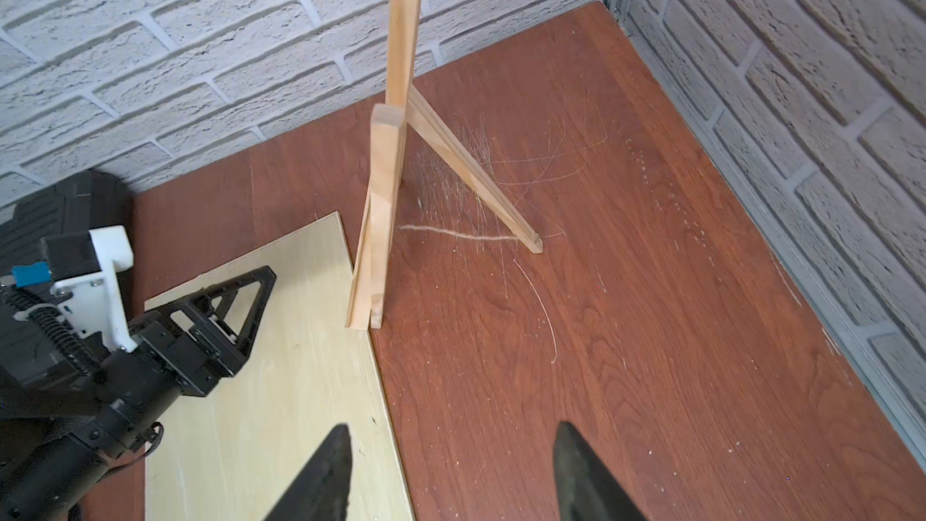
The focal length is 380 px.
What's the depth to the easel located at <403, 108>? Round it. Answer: ~21 centimeters
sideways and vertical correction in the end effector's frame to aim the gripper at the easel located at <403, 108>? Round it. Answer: left: 3 centimeters / up: 5 centimeters
